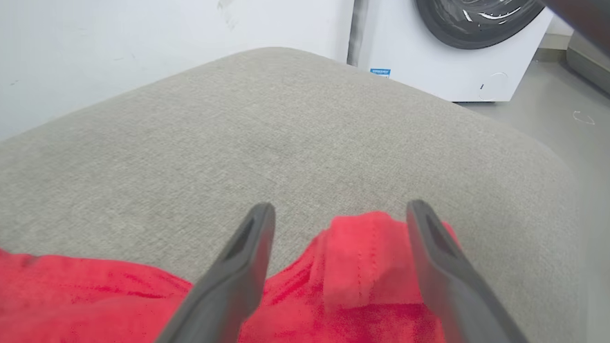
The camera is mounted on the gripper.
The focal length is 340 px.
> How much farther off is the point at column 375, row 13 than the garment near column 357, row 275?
approximately 95.0 cm
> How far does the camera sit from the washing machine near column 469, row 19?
approximately 110.2 cm
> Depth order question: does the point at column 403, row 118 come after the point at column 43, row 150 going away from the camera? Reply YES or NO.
YES
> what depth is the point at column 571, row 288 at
approximately 23.7 cm
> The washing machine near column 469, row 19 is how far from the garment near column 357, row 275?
approximately 124.7 cm
